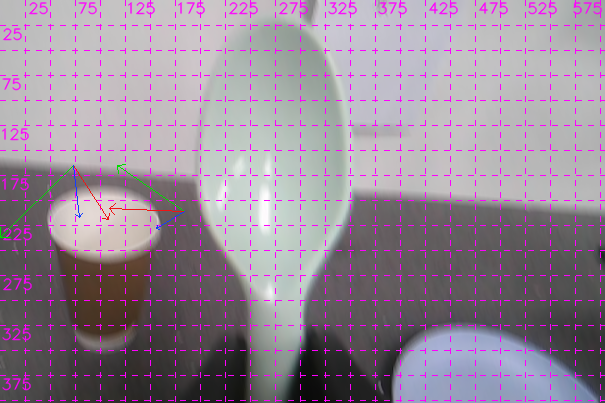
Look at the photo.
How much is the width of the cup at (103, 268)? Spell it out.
eight centimetres

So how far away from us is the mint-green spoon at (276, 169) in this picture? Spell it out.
thirteen centimetres

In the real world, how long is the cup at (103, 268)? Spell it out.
fourteen centimetres

